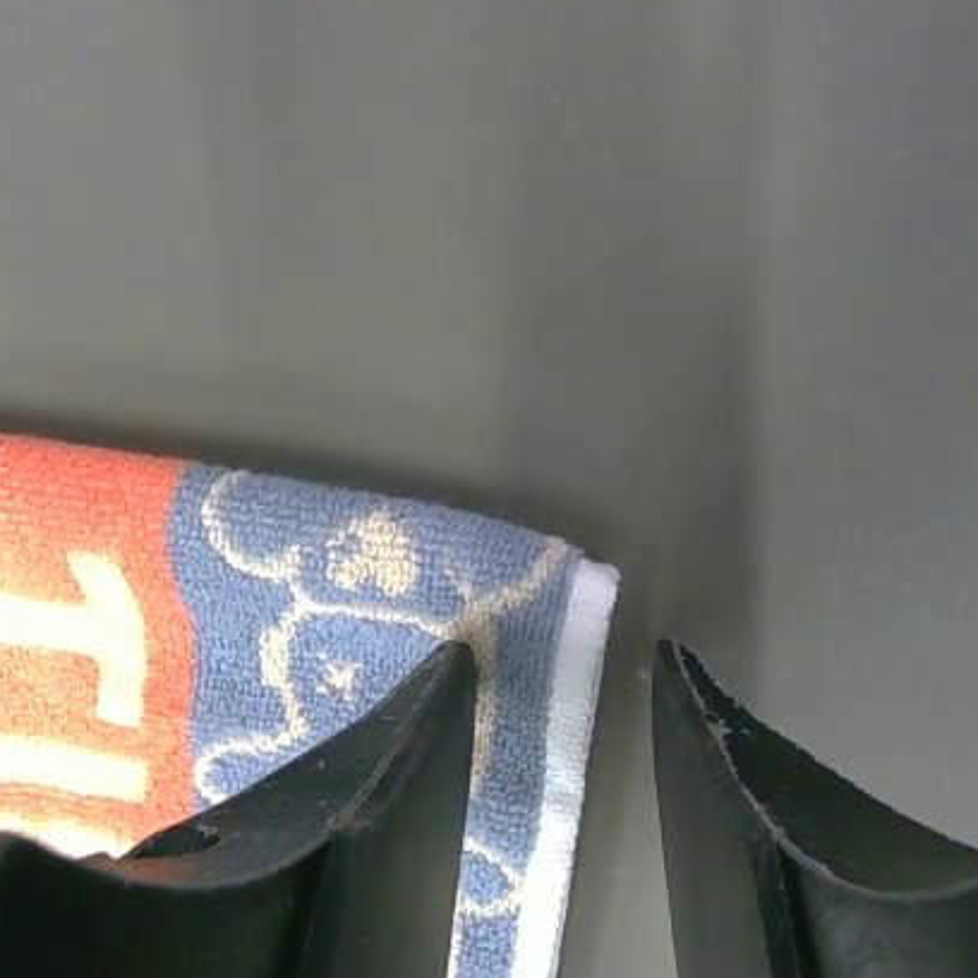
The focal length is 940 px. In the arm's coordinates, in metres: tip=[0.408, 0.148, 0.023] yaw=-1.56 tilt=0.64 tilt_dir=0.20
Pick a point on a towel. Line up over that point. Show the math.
Towel: pixel (75, 643)
Spot straight below the gripper: (561, 660)
Offset right in the picture ≈ -0.083 m
Offset up in the picture ≈ -0.001 m
Picture right, in the arm's axes = (cos(yaw), sin(yaw)) = (cos(-1.56), sin(-1.56)) = (0.011, -1.000)
Picture up, in the arm's axes = (-sin(yaw), cos(yaw)) = (1.000, 0.011)
Move = offset right · picture right + offset up · picture up = -0.083 · (0.011, -1.000) + (-0.001) · (1.000, 0.011) = (-0.002, 0.083) m
New position = tip + move = (0.408, 0.148) + (-0.002, 0.083) = (0.406, 0.231) m
Length of the move = √((-0.002)² + 0.083²) = 0.083 m
Lined up already (within 0.02 m)? 0.083 ≥ 0.02, so no
